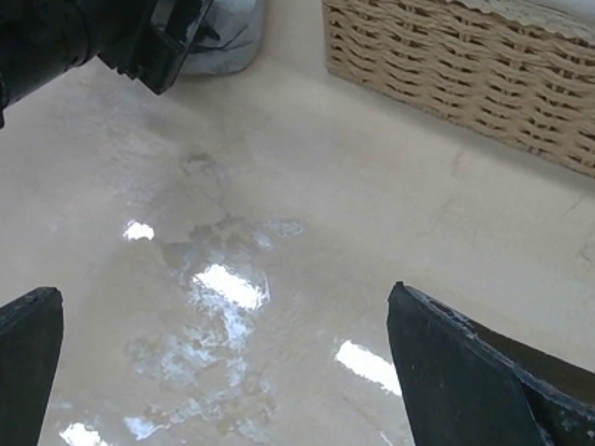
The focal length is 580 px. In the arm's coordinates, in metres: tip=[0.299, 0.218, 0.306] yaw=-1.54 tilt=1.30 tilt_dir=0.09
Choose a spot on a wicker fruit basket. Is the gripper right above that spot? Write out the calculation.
Wicker fruit basket: pixel (558, 58)
Where the gripper would land: (311, 414)
Error right in the picture ~ 0.166 m
Error up in the picture ~ 0.186 m
Picture right, in the arm's axes = (cos(yaw), sin(yaw)) = (cos(-1.54), sin(-1.54)) = (0.031, -1.000)
Picture up, in the arm's axes = (-sin(yaw), cos(yaw)) = (1.000, 0.031)
Move = error right * picture right + error up * picture up = 0.166 * (0.031, -1.000) + 0.186 * (1.000, 0.031) = (0.191, -0.160) m
Goal = tip + move = (0.299, 0.218) + (0.191, -0.160) = (0.490, 0.058) m
Distance to move = sqrt(0.191**2 + (-0.160)**2) = 0.249 m
Lined up (within 0.02 m)? 0.249 >= 0.02, so no
